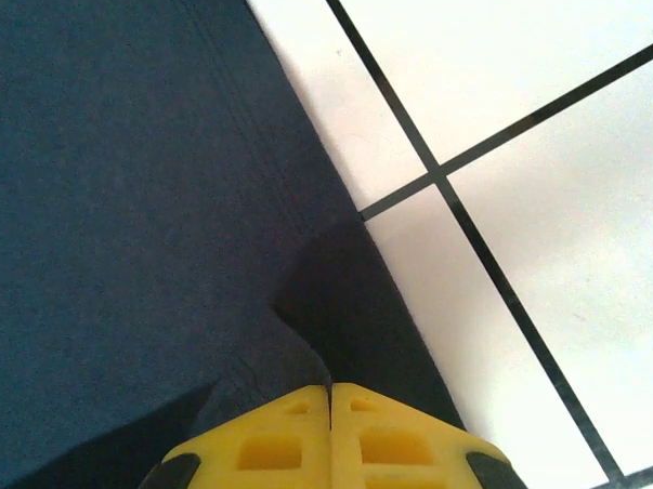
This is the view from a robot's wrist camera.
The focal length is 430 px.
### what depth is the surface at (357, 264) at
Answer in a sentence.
The camera is separated from the surface at (357, 264) by 0.139 m.

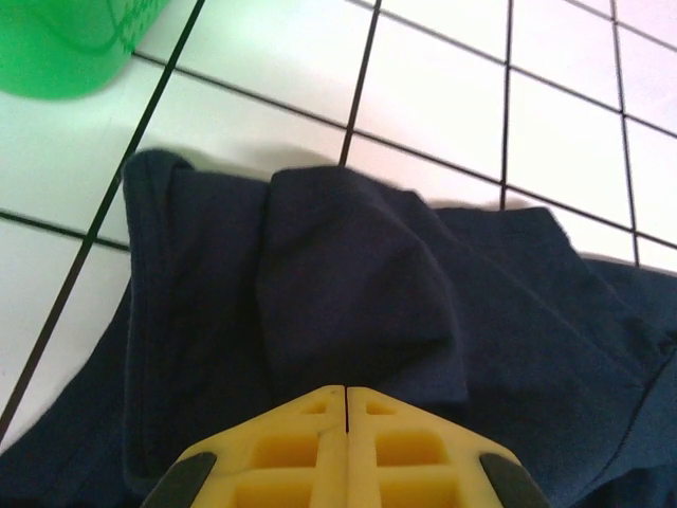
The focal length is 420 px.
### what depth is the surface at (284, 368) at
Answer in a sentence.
The camera is separated from the surface at (284, 368) by 0.157 m.

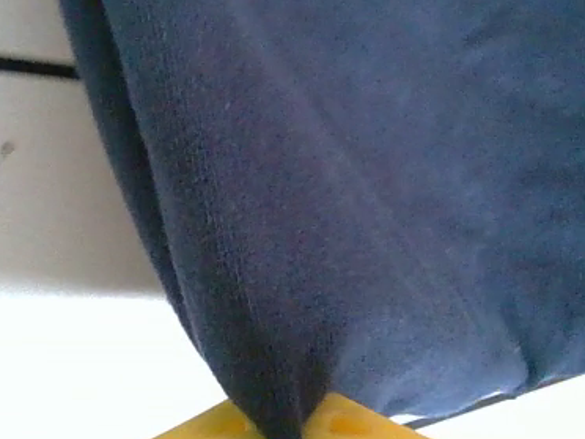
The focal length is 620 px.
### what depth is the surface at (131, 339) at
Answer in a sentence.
The camera is separated from the surface at (131, 339) by 0.142 m.

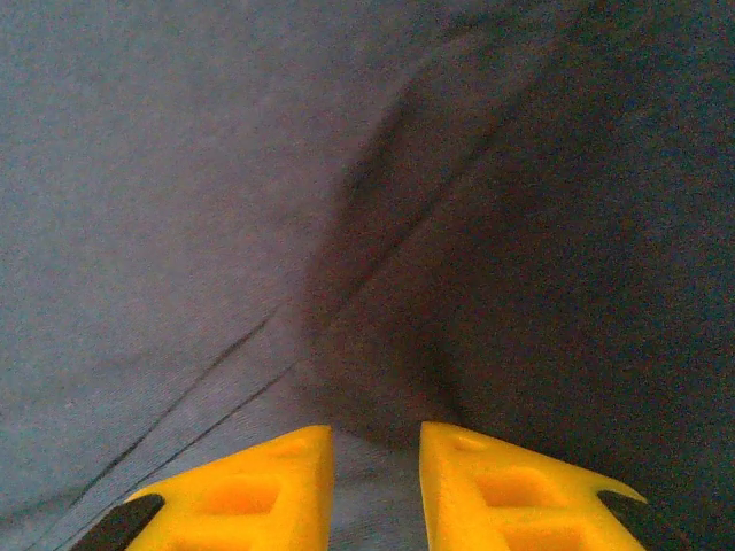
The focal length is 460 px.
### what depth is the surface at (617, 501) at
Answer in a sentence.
The camera is separated from the surface at (617, 501) by 0.060 m.

